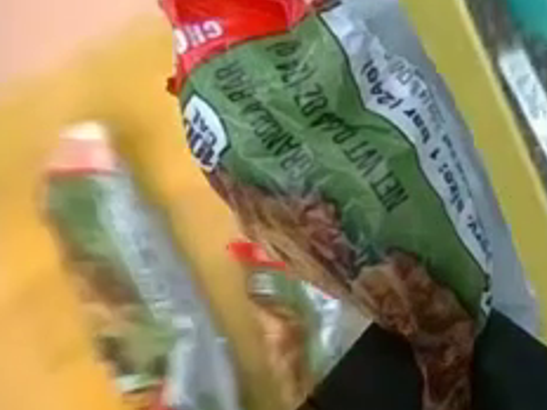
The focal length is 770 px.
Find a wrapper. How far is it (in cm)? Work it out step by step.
Position in the image: (163, 349)
Endpoints: (90, 329), (191, 282)
Size in the image = sqrt((191 - 90)^2 + (329 - 282)^2) = 111 px
Actual size ≈ 4.0 cm
Depth = focal length * actual size / size in the image = 770 * 4.0 / 111 = 27.7 cm
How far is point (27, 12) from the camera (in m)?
0.28
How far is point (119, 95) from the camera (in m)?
0.28
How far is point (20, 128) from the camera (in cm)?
27.7
